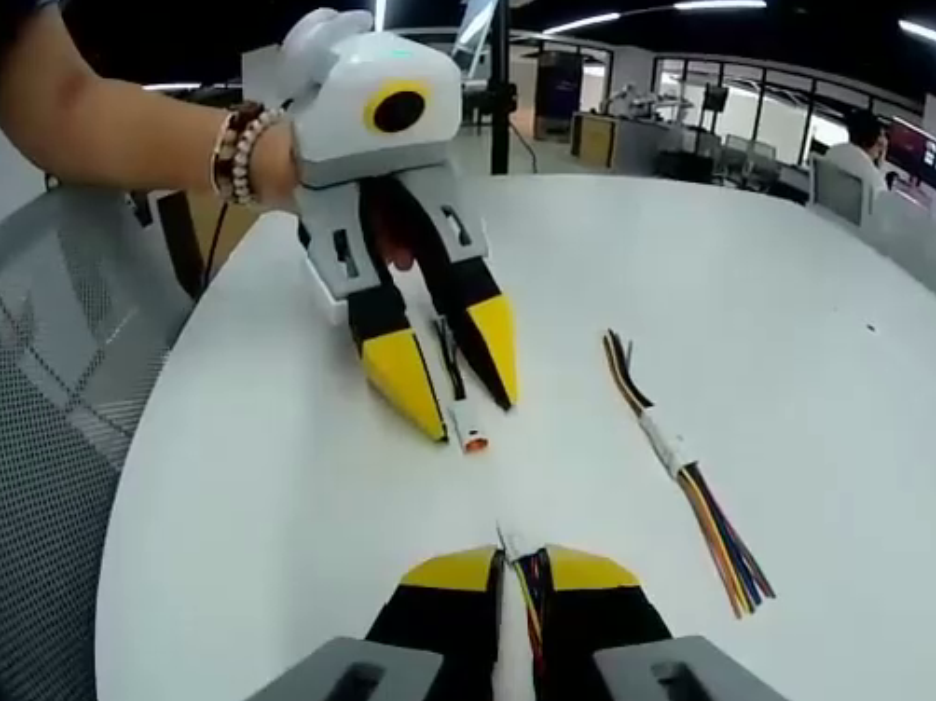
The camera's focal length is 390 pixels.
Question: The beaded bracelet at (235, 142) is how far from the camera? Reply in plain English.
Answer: The beaded bracelet at (235, 142) lies at roughly 5.9 inches from the camera.

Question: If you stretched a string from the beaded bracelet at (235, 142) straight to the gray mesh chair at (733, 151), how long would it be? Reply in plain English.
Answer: The direct distance between the beaded bracelet at (235, 142) and the gray mesh chair at (733, 151) works out to 198.3 inches.

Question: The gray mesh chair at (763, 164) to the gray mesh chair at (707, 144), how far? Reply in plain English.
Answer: Measured in 3D, the distance from the gray mesh chair at (763, 164) to the gray mesh chair at (707, 144) is 29.0 inches.

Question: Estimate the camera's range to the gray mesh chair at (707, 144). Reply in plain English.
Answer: Along the camera's viewing axis, the gray mesh chair at (707, 144) is 143.1 inches out.

